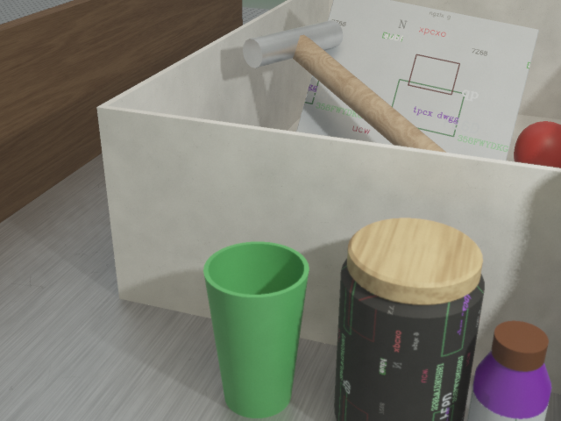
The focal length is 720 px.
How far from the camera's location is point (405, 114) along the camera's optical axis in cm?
71.8

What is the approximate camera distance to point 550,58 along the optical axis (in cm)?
97.9

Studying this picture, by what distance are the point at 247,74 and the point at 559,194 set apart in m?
0.431

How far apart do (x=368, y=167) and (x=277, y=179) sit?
0.068 metres

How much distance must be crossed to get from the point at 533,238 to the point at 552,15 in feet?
1.952

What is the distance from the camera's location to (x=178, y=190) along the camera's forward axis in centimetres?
54.9

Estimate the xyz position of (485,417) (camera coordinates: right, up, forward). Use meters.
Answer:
(0.119, -0.120, 0.417)

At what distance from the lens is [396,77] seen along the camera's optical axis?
0.725 meters

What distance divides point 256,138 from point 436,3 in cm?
59.6

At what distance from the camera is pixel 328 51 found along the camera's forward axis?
743 mm

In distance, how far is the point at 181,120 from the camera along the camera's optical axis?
20.51 inches

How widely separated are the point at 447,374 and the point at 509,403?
0.040 meters

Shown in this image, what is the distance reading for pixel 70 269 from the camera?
66.0 cm

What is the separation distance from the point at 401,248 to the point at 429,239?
0.073ft

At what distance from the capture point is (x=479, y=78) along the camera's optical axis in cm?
70.9

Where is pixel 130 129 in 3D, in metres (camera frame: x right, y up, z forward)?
(-0.111, 0.060, 0.540)

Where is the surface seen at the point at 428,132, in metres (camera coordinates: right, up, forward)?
(0.146, 0.077, 0.711)

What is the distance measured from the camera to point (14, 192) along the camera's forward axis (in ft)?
2.821
